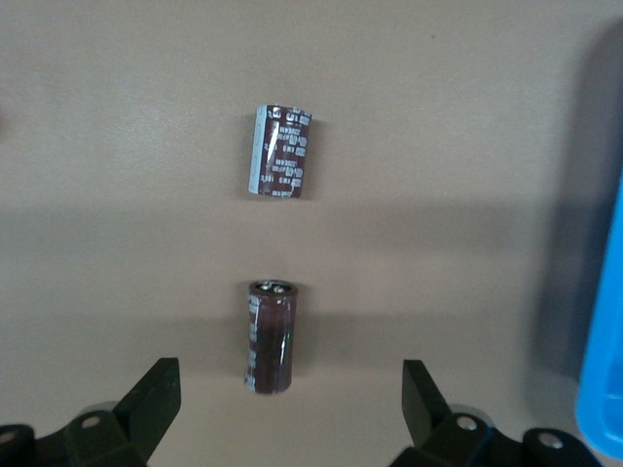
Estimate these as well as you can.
What does the brown electrolytic capacitor at (271, 297) measure lengthwise? Report lengths in centimetres. Tell me briefly.
Looks like 6.6 centimetres.
How broad is the brown electrolytic capacitor at (271, 297)? Report lengths in centimetres. Answer in a sentence.
I'd estimate 2.5 centimetres.
